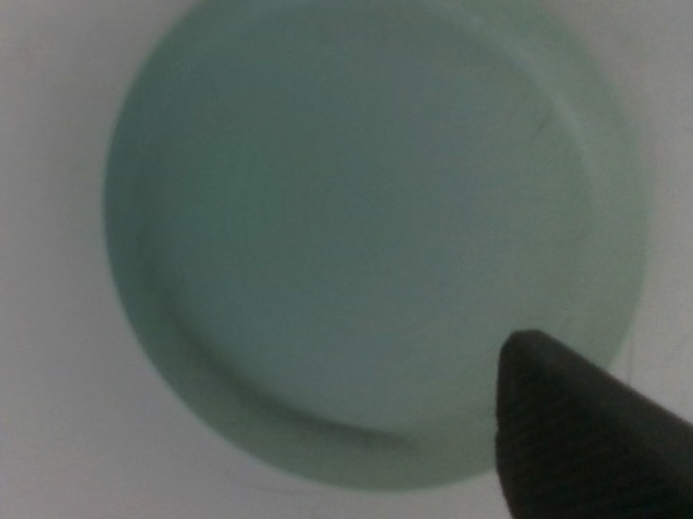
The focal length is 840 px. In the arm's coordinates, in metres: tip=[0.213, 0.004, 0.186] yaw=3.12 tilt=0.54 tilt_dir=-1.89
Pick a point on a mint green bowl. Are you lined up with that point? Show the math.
Mint green bowl: at (377, 202)
Going straight down, the gripper lands at: (155, 353)
Gap right in the picture: about 0.079 m
Gap up in the picture: about 0.050 m
Picture right, in the arm's axes = (cos(yaw), sin(yaw)) = (cos(3.12), sin(3.12)) = (-1.000, 0.022)
Picture up, in the arm's axes = (-sin(yaw), cos(yaw)) = (-0.022, -1.000)
Move = gap right * picture right + gap up * picture up = 0.079 * (-1.000, 0.022) + 0.050 * (-0.022, -1.000) = (-0.080, -0.048) m
Target = tip + move = (0.213, 0.004) + (-0.080, -0.048) = (0.133, -0.044) m
Distance to move = sqrt((-0.080)^2 + (-0.048)^2) = 0.093 m
Lined up (within 0.02 m)? 0.093 >= 0.02, so no
